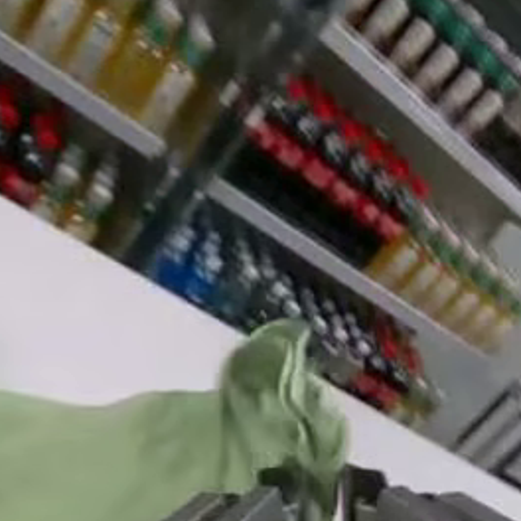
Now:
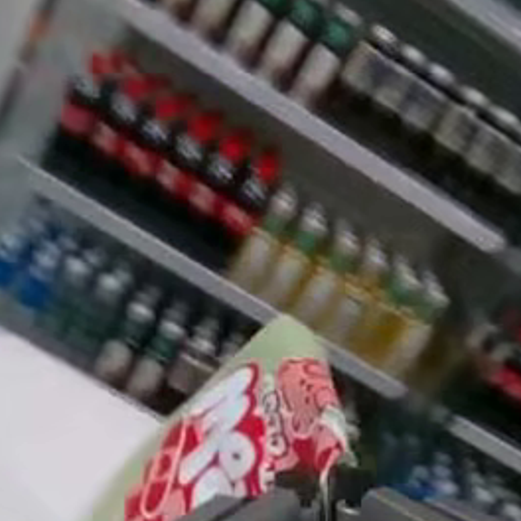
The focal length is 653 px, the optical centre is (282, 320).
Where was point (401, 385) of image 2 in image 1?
[159, 140]
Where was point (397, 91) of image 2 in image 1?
out of view
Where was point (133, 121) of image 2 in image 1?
out of view
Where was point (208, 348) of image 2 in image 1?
out of view
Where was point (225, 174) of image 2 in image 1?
out of view
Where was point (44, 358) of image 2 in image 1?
out of view
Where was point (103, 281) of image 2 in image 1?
out of view
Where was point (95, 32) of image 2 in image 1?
out of view
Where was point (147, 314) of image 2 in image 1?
out of view
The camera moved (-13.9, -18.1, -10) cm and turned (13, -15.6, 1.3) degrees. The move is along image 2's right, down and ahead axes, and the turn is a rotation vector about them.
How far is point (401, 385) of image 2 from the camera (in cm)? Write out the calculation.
Same point in image 1: (159, 140)
Lens distortion: small
Corrected for the turn = (159, 140) rotated by (-13, 15.6, -1.3) degrees = (338, 295)
Parallax in y = 295 − 385 = -90 px
Pixels from centre = 295 − 320 = -25 px
Depth = (focal length × move down − pixels from centre × move ahead) ÷ parallax = (653 × (-18.1) − (-25) × (-10)) ÷ (-90) = (-11819.3 − 250) ÷ (-90) = -12069.3 ÷ (-90) = 134.1 cm
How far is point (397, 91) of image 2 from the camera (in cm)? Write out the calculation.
Same point in image 1: out of view, so can't triangulate
Depth ≈ 122.7 cm
